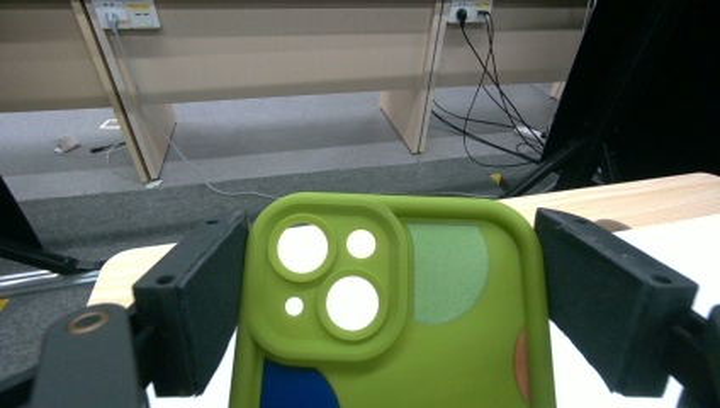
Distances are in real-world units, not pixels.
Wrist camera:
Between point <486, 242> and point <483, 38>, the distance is 5.2 feet.
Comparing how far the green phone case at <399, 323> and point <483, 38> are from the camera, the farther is point <483, 38>.
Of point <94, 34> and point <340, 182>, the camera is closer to point <94, 34>.
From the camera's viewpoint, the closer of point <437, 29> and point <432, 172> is point <437, 29>.
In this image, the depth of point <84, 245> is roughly 4.1 feet.
